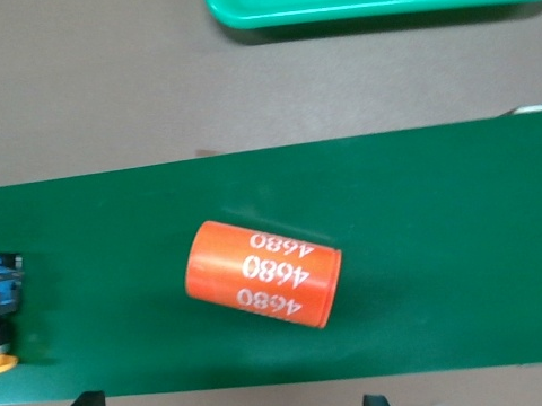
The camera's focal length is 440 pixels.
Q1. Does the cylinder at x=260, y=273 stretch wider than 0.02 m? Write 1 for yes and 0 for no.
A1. 1

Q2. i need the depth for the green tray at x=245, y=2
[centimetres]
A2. 32.1 cm

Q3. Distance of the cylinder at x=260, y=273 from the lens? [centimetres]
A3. 20.7 cm

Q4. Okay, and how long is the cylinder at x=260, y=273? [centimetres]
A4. 7.1 cm

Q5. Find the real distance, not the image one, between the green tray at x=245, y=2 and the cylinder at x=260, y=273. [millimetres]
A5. 225 mm

